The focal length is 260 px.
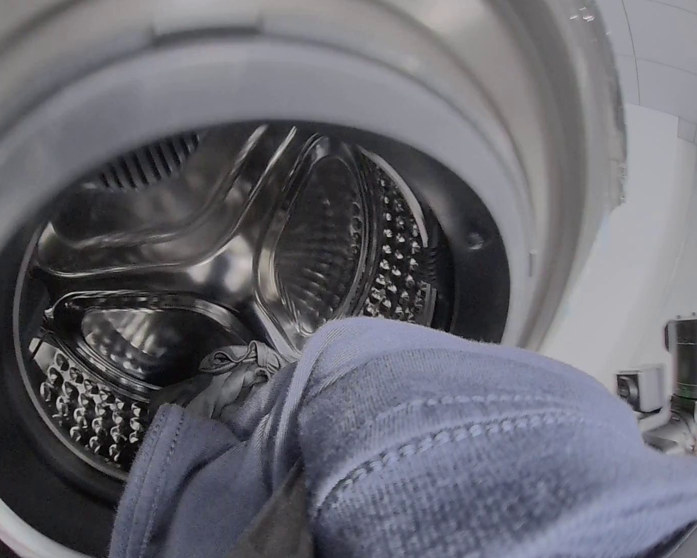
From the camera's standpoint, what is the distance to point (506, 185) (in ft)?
0.30

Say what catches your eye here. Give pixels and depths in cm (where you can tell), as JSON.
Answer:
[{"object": "blue garment", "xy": [458, 477]}, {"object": "steel drum", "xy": [306, 233], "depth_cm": 39.6}]

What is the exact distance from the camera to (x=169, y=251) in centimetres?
27.7

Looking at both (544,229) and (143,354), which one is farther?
(143,354)

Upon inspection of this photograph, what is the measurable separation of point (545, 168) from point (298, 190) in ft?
1.02

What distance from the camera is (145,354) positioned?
314 millimetres

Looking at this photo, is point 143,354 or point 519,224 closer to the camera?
point 519,224

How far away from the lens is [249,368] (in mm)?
302

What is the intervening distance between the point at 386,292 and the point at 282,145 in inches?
10.56

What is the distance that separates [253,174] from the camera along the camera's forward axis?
306mm

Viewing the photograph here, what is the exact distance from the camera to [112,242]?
0.24m

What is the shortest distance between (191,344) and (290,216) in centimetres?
23.3

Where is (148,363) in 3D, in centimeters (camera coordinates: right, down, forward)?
(-30.2, 11.9, 31.9)

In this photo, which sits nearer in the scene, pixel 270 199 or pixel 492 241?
pixel 492 241

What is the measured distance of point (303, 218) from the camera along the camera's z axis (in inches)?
15.09

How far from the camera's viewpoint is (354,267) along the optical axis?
473 millimetres

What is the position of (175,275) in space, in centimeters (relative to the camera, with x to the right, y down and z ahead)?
(-21.6, -1.0, 29.3)

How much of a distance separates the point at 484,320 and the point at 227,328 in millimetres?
322
